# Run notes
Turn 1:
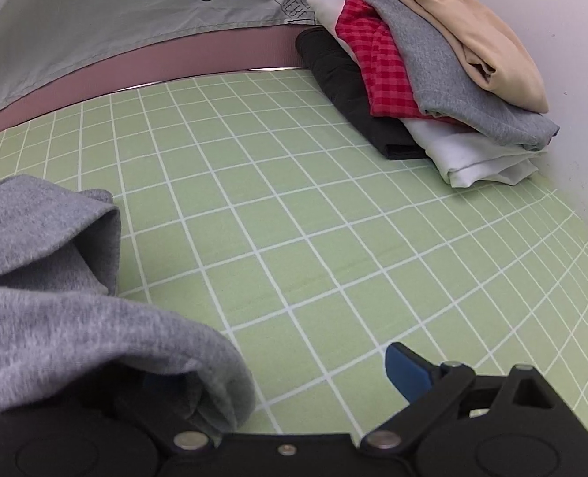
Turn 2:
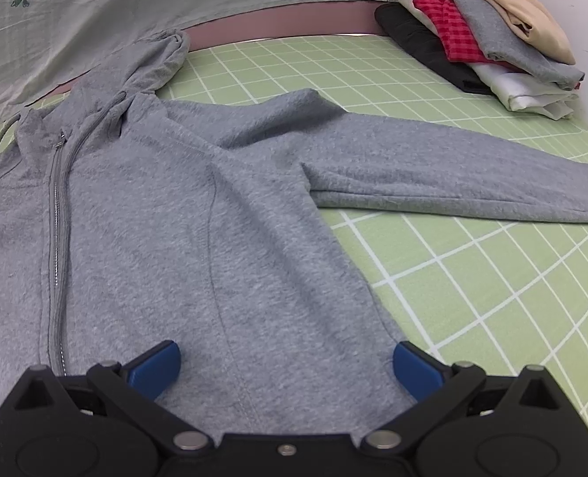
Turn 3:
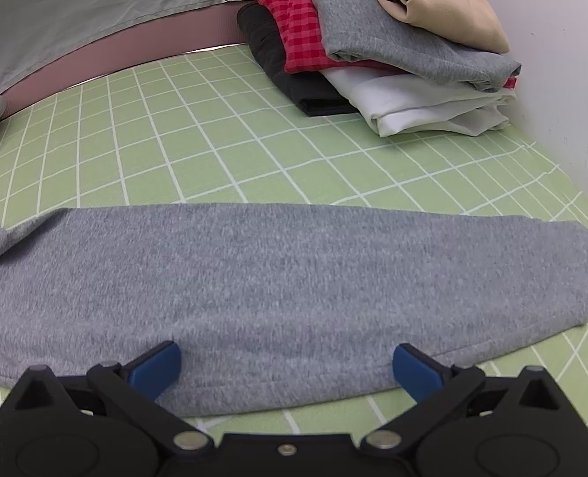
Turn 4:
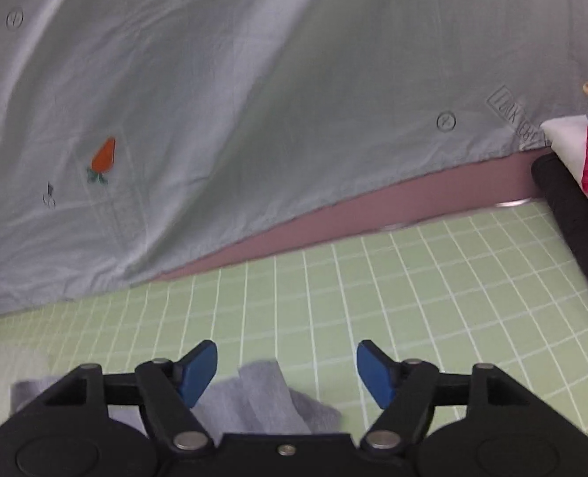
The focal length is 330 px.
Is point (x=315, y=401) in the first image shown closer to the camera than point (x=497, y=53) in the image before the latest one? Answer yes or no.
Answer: Yes
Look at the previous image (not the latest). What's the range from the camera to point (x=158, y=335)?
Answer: Approximately 14.6 cm
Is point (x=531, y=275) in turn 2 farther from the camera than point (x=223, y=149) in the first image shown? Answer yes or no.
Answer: No
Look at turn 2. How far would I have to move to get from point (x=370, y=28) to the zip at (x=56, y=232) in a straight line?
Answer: Approximately 62.0 cm
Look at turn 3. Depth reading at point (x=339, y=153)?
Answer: Approximately 26.7 cm
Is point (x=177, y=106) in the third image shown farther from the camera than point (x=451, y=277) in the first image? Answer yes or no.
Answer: Yes
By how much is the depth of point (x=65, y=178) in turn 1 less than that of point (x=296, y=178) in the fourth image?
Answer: 17.2 cm
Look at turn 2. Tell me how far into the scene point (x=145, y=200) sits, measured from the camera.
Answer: Approximately 20.9 cm
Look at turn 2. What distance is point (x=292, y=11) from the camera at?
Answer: Approximately 47.3 cm
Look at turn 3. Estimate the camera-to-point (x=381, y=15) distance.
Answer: Approximately 24.0 cm
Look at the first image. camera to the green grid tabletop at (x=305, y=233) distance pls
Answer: Approximately 24.2 cm
